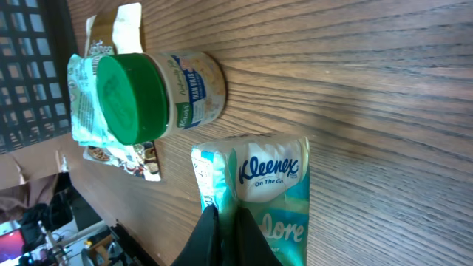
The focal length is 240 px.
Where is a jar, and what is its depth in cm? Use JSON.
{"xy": [161, 93], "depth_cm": 16.1}
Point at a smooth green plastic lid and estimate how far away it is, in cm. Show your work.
Pixel: (130, 86)
Edge pixels: (123, 54), (141, 141)
Size in the image = sqrt((141 - 123)**2 + (141 - 54)**2) = 89 px
Actual size ~ 6.0 cm
Distance from the camera = focal length * actual size / size in the image = 240 * 6.0 / 89 = 16.2 cm
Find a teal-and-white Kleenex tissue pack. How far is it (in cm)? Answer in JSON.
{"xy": [252, 167], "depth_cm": 9.2}
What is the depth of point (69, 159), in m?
0.749
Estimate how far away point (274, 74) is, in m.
0.174
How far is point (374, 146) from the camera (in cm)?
14.1
